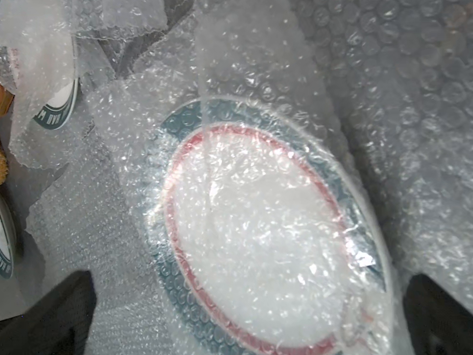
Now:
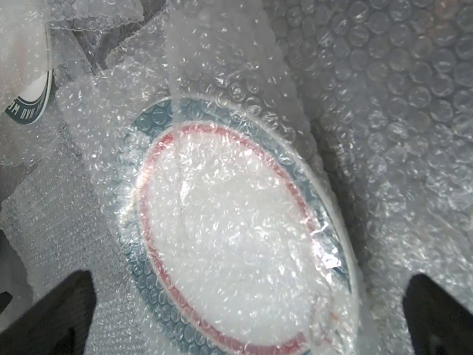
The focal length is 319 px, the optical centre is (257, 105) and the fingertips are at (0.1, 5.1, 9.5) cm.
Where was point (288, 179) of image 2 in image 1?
[319, 178]
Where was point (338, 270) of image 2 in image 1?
[372, 268]
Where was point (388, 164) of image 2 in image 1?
[421, 160]
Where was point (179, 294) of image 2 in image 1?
[206, 295]
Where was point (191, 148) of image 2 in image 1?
[221, 148]
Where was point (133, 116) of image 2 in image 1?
[163, 118]
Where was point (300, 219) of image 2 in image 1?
[332, 217]
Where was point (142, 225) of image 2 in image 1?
[169, 226]
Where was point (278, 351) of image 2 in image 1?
[311, 352]
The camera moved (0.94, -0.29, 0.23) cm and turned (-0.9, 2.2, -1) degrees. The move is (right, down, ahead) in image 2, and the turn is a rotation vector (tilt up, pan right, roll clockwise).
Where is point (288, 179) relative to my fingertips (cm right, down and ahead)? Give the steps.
In image 1: (319, 178)
Lens distortion: small
Without the rotation = (319, 178) rotated by (0.9, -2.2, 1) degrees = (305, 173)
Parallax in x = 305 − 288 = 17 px
Pixels from centre = 305 − 257 = 48 px
Depth = (focal length × move right − pixels from centre × move ahead) / parallax = (319 × 0.94 − 48 × 0.23) / 17 = (299.86 − 11.04) / 17 = 288.82 / 17 = 17.0 cm
Right of the camera ≈ 1.6 cm
Down from the camera ≈ 3.7 cm
From the fingertips = (right, down, depth) − fingertips = (1.6, 3.7, 17.0) − (0.1, 5.1, 9.5) = (1.5, -1.4, 7.5) cm
Between the fingers? no
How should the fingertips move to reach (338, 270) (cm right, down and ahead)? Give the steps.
In image 1: (372, 268)
Lens distortion: small
Without the rotation = (372, 268) rotated by (0.9, -2.2, 1) degrees = (355, 262)
Parallax in x = 355 − 338 = 17 px
Pixels from centre = 355 − 257 = 98 px
Depth = (focal length × move right − pixels from centre × move ahead) / parallax = (319 × 0.94 − 98 × 0.23) / 17 = (299.86 − 22.54) / 17 = 277.32 / 17 = 16.3 cm
Right of the camera ≈ 4.1 cm
Down from the camera ≈ 7.9 cm
From the fingertips = (right, down, depth) − fingertips = (4.1, 7.9, 16.3) − (0.1, 5.1, 9.5) = (4.0, 2.8, 6.8) cm
Between the fingers? no
